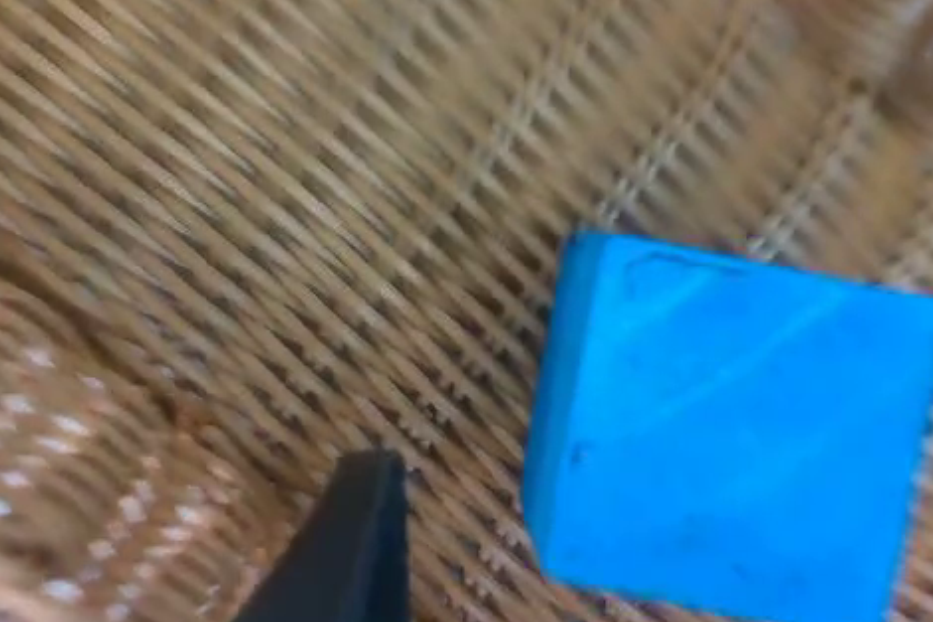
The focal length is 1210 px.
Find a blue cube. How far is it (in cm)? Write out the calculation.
Position in the image: (737, 440)
Edge pixels: (693, 609), (764, 263)
Span in pixels = sqrt((764 - 693)^2 + (609 - 263)^2) = 353 px
True span ≈ 4.9 cm
Depth = focal length * true span / span in pixels = 1210 * 4.9 / 353 = 16.8 cm
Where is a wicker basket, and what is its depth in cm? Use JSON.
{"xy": [193, 52], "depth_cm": 22.3}
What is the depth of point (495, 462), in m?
0.23
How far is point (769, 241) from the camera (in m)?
0.23
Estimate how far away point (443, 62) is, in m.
0.22
